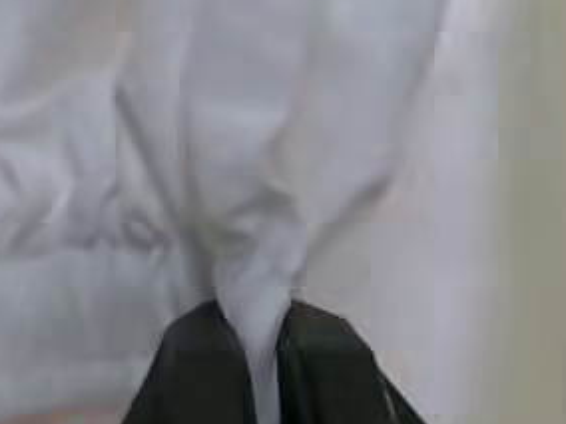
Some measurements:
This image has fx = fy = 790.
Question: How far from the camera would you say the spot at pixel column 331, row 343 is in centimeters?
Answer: Roughly 7.6 centimetres

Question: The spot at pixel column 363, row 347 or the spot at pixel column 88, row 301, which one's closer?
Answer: The spot at pixel column 363, row 347

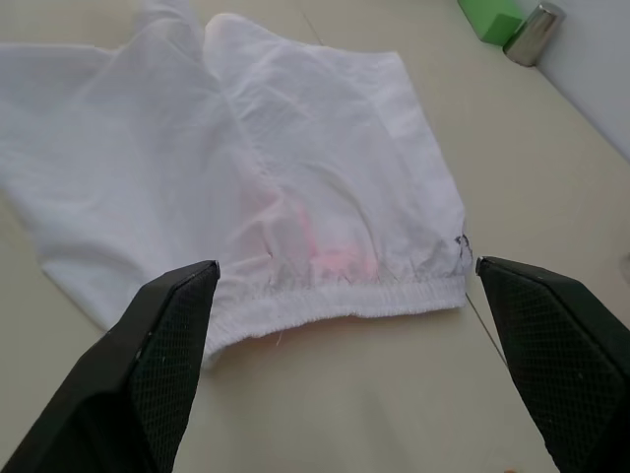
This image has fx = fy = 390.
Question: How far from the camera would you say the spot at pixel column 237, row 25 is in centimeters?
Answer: Roughly 41.6 centimetres

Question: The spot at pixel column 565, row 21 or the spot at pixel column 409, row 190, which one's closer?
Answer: The spot at pixel column 409, row 190

